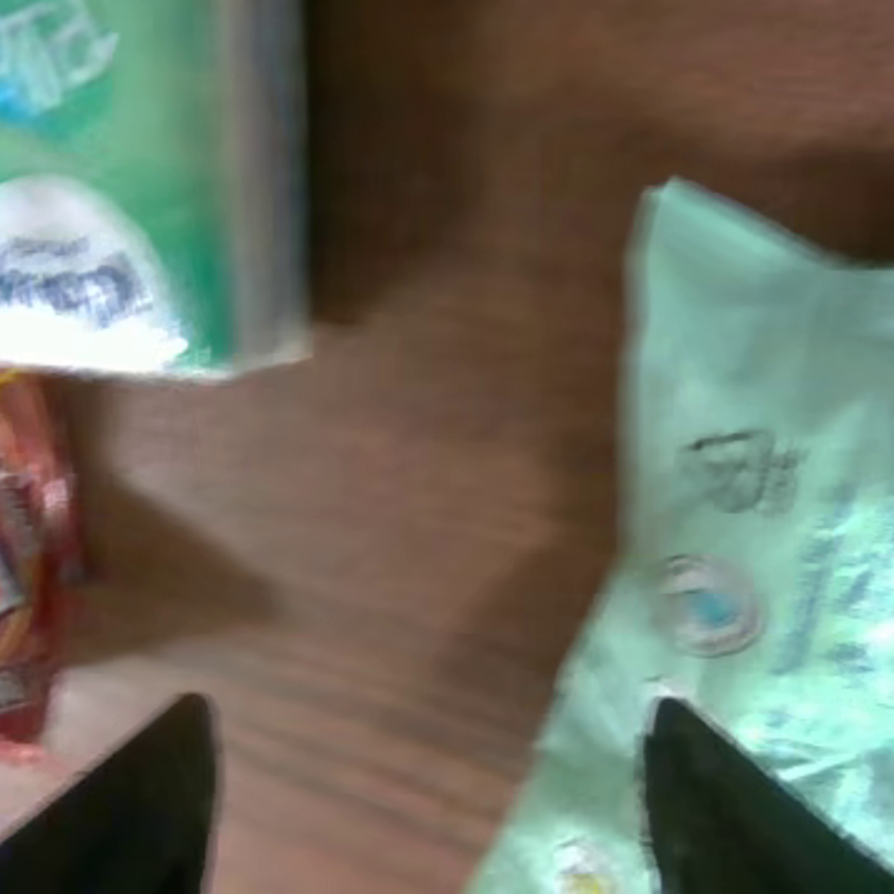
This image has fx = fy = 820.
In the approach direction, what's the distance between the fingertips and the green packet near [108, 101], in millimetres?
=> 39 mm in the pointing direction.
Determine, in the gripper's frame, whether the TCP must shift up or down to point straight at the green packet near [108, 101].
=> You'd move up.
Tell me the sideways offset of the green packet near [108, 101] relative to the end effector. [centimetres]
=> Should be 4.0 cm left.
